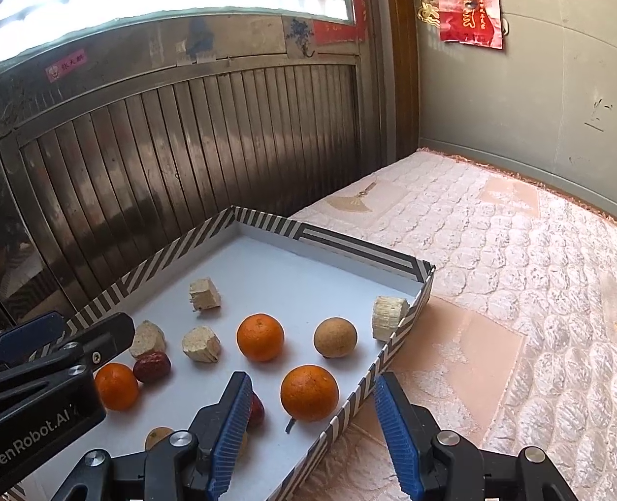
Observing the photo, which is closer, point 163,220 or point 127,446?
point 127,446

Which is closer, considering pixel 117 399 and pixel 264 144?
pixel 117 399

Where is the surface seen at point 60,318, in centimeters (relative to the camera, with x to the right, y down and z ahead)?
(-16.2, 3.6, 14.5)

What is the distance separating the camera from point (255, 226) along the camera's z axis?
0.32 metres

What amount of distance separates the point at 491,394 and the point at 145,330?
251 mm

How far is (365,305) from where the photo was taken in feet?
0.76

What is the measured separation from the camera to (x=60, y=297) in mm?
257

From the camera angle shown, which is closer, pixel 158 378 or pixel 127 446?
pixel 127 446

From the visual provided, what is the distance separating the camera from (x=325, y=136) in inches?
22.15

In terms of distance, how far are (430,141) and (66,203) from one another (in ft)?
2.67

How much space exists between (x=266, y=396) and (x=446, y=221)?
0.938 feet

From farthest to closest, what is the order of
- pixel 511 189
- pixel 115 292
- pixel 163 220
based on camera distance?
pixel 511 189 > pixel 163 220 > pixel 115 292

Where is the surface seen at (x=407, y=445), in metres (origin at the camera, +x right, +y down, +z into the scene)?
(0.027, 0.052, 0.067)

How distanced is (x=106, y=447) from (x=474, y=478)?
0.698 feet

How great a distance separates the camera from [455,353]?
7.24 inches

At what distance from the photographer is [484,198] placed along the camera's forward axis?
0.40 meters

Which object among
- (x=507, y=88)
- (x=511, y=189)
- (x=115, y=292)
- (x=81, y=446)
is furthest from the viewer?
(x=507, y=88)

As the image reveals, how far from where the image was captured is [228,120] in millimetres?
392

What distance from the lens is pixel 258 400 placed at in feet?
0.52

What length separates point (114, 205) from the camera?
0.30m

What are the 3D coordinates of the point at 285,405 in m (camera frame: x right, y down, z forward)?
(-0.013, 0.083, 0.148)

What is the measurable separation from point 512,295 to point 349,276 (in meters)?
0.15

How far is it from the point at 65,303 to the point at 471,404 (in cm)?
40.0
